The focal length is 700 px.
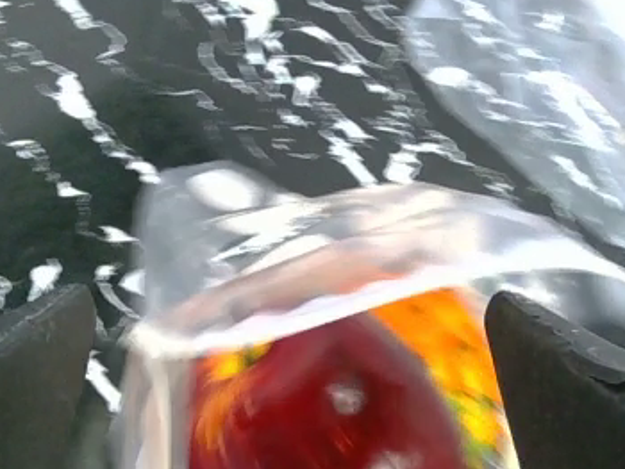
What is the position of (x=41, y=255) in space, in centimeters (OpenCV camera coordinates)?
(-13.6, 1.1, 34.7)

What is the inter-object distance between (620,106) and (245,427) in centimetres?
40.6

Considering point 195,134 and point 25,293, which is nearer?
point 25,293

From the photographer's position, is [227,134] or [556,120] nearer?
[227,134]

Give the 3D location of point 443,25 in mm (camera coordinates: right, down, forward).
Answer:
(87, -139, 462)

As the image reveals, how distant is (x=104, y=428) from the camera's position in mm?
334

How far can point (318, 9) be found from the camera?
0.45 meters

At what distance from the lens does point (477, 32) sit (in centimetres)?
46.9

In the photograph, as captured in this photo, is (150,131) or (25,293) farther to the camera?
(150,131)

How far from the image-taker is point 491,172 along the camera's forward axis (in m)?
0.45

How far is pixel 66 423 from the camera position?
5.15 inches

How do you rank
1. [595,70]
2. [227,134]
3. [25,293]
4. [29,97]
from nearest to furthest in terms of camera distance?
[25,293] < [29,97] < [227,134] < [595,70]

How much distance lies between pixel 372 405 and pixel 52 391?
0.283 feet

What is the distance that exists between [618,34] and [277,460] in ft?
1.43

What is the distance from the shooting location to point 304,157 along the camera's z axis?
0.41 meters

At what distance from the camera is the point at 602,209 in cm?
47.0

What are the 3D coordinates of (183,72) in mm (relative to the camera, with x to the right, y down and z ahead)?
(-75, -94, 402)

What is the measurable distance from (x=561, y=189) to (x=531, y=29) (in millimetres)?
115

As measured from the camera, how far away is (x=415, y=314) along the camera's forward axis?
277mm

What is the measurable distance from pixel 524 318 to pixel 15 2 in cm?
35.3

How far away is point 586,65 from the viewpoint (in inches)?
19.28

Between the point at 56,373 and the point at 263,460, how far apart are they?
7.1cm

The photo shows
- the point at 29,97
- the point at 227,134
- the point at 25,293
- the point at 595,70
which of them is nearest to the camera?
the point at 25,293
